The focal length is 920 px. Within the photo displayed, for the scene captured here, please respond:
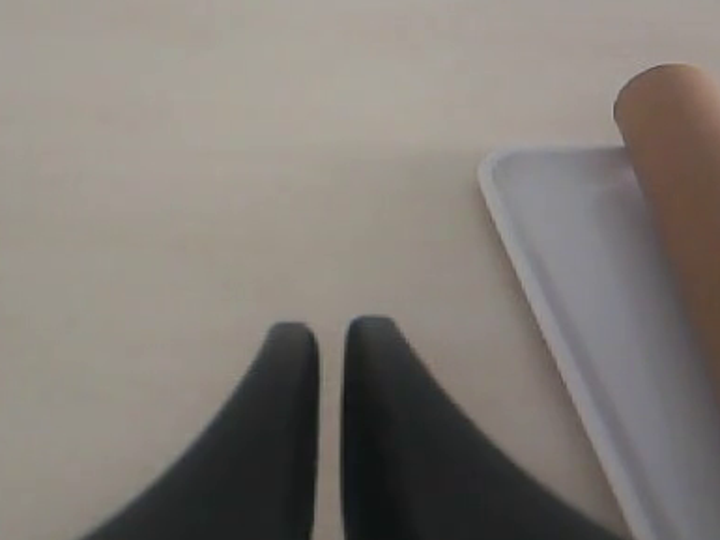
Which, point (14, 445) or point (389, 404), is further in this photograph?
point (14, 445)

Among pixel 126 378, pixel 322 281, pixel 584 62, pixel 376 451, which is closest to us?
pixel 376 451

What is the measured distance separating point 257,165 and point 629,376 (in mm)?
206

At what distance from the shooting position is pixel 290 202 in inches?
17.43

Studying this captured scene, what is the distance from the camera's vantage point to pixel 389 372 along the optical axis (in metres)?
0.101

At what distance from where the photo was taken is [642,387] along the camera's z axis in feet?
1.213

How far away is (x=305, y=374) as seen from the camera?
101 mm

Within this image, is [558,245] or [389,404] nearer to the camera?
[389,404]

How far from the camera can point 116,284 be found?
387 millimetres

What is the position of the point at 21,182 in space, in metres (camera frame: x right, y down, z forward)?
(-0.163, -0.042, 0.437)

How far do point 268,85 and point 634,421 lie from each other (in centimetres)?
28.7

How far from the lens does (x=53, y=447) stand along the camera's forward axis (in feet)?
1.057

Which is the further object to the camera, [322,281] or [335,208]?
[335,208]

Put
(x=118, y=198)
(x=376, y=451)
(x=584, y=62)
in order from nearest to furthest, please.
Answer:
(x=376, y=451) → (x=118, y=198) → (x=584, y=62)

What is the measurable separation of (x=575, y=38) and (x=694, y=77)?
17.5cm

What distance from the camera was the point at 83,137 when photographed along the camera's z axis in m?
0.472

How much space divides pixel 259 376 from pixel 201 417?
0.246 metres

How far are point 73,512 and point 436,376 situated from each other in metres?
0.141

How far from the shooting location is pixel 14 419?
0.329 m

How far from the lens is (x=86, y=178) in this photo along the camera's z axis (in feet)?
1.454

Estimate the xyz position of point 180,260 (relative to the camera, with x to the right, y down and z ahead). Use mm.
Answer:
(-79, -4, 403)

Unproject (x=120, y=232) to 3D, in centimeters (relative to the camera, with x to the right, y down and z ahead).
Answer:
(-10.8, -1.7, 41.4)

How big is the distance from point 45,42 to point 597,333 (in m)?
0.369
